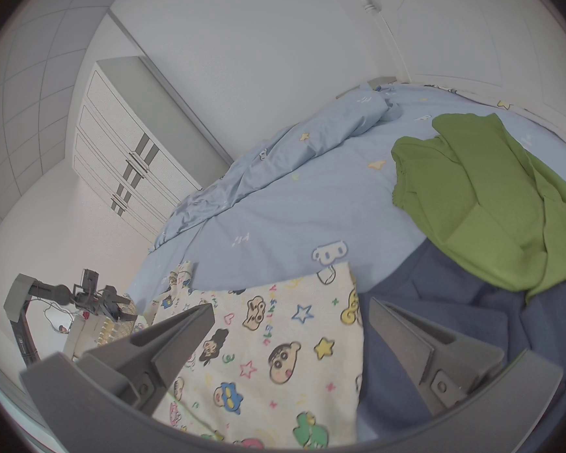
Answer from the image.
Say how far the spot at pixel 236,132 is from the spot at pixel 155,177. [millimeters] Format: JSON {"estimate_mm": 830}
In this picture, how far from the camera is the spot at pixel 337,93, in millimeters? Format: JSON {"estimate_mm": 1074}
What depth does the camera see the spot at pixel 155,177 at, in millimeters? Format: JSON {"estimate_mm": 1231}
